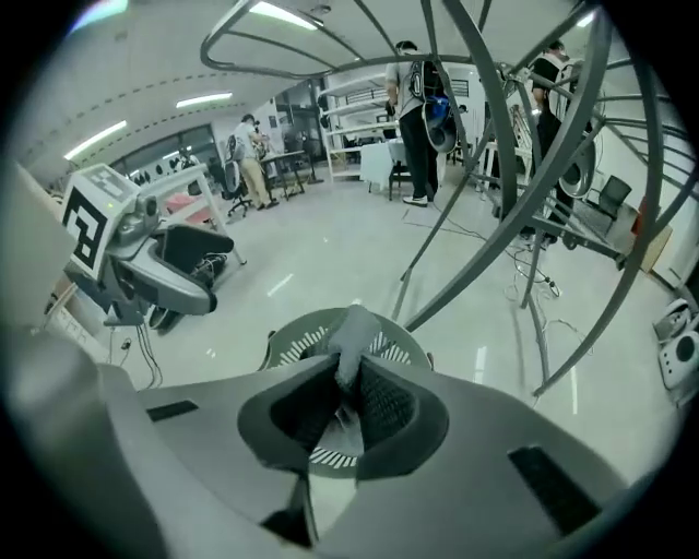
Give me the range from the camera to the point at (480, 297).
I'd say 0.684 meters.
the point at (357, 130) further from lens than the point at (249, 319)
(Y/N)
Y.
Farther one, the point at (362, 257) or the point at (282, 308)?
I'd go with the point at (362, 257).
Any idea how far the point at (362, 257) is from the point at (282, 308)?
Looks like 0.578 meters.
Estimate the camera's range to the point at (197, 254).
Estimated at 0.173 meters.
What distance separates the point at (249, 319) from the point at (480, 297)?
roughly 1.177 meters
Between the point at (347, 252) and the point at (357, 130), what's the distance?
Close to 3.063 meters.
